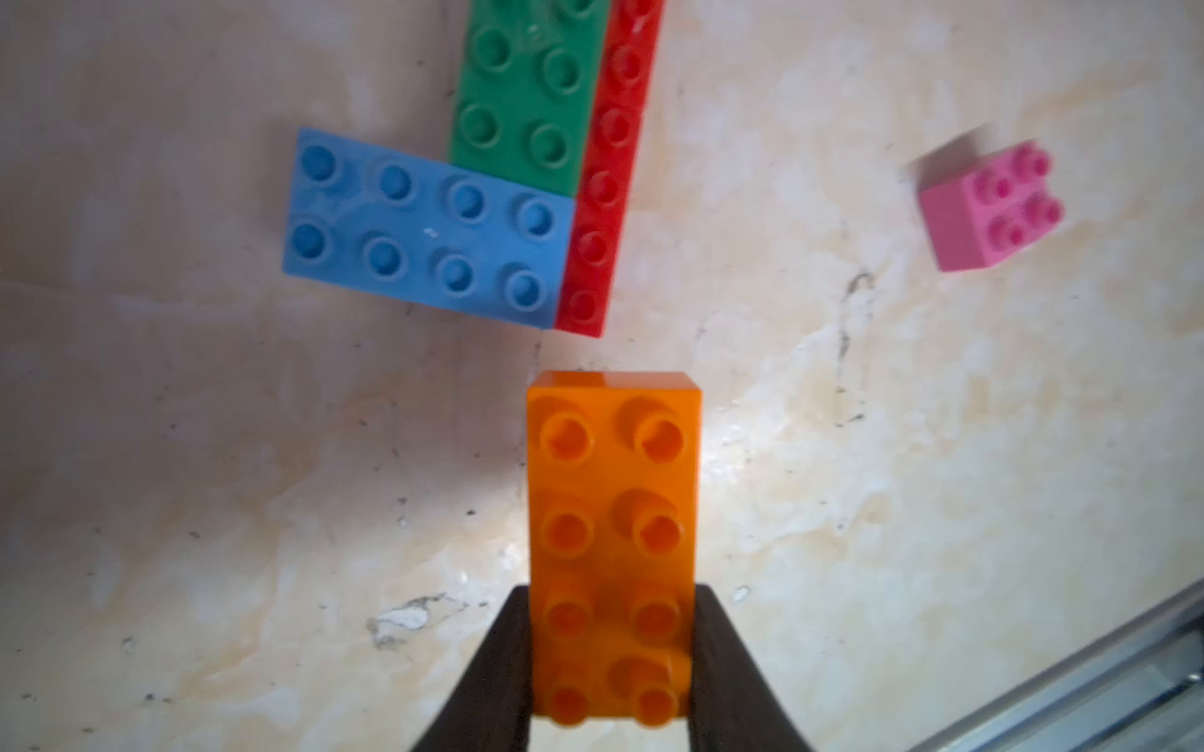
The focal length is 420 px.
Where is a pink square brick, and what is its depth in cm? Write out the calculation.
Location: (992, 210)
Edges: (972, 168), (1016, 252)
Apparent size = sqrt((1016 - 972)**2 + (252 - 168)**2) = 95 px
Actual size ~ 3.1 cm
Distance = focal length * actual size / apparent size = 420 * 3.1 / 95 = 13.7 cm
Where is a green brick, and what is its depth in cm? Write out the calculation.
Location: (533, 45)
Edges: (461, 76), (592, 98)
Apparent size = sqrt((592 - 461)**2 + (98 - 76)**2) = 133 px
Actual size ~ 3.0 cm
Distance = focal length * actual size / apparent size = 420 * 3.0 / 133 = 9.5 cm
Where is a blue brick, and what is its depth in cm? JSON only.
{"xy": [407, 228], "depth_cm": 9.9}
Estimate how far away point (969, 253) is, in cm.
15.3
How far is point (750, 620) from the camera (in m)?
0.17
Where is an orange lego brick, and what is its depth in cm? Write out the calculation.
Location: (612, 427)
Edges: (530, 548), (694, 550)
Apparent size = sqrt((694 - 530)**2 + (550 - 548)**2) = 164 px
Actual size ~ 2.9 cm
Distance = focal length * actual size / apparent size = 420 * 2.9 / 164 = 7.4 cm
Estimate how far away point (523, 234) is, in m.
0.10
